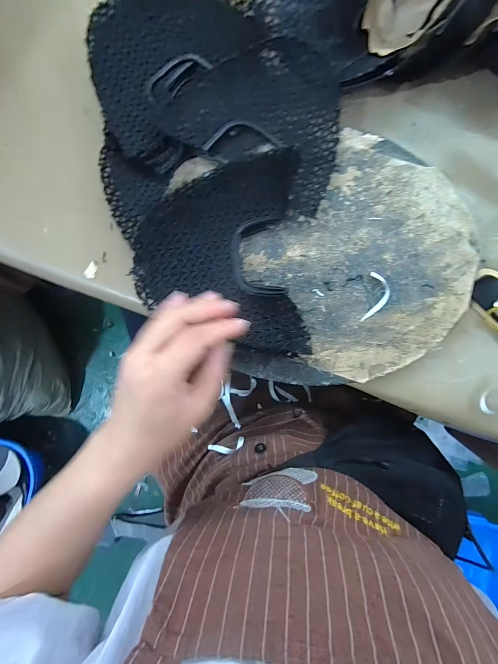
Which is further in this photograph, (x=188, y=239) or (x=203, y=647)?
(x=188, y=239)

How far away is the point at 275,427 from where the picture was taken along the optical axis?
40.8cm

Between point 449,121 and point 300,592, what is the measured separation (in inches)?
18.53

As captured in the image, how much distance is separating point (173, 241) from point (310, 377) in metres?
0.20

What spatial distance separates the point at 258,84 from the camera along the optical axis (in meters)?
0.32

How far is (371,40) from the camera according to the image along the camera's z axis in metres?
0.31

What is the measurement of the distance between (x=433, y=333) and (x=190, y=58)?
40.5 centimetres

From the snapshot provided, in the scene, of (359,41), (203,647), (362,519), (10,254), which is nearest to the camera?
(203,647)

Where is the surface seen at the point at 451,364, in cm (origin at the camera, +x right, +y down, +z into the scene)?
(21.8, 3.5, 31.4)

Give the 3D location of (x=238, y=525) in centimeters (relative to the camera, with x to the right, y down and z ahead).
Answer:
(-0.8, 15.1, 22.8)

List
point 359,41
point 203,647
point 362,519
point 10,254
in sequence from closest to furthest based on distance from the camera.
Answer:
point 203,647 < point 362,519 < point 359,41 < point 10,254

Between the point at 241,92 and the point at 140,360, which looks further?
the point at 241,92

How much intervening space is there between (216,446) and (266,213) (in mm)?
312

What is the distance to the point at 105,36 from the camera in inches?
12.74

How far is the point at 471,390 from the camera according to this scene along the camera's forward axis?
30.8cm

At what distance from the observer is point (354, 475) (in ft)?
1.07

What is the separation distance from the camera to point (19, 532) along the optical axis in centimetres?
23.2

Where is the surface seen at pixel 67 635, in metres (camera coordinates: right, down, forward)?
(-0.121, 0.201, 0.193)

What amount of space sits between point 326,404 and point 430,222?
0.28 m

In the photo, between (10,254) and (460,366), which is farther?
(10,254)

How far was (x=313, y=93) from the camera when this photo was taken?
0.31 meters

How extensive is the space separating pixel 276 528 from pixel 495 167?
439mm

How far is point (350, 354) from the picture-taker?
0.31 metres
